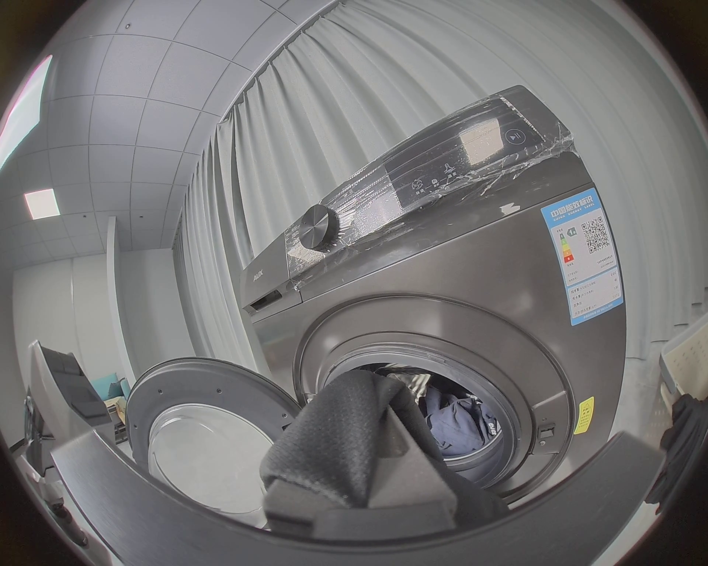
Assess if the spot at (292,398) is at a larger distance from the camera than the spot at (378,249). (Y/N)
Y
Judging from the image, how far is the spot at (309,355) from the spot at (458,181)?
0.33 metres
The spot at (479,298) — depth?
0.16 metres
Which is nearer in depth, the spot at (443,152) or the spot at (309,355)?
The spot at (443,152)
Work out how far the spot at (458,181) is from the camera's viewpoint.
0.15 metres
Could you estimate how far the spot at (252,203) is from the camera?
1.19 metres
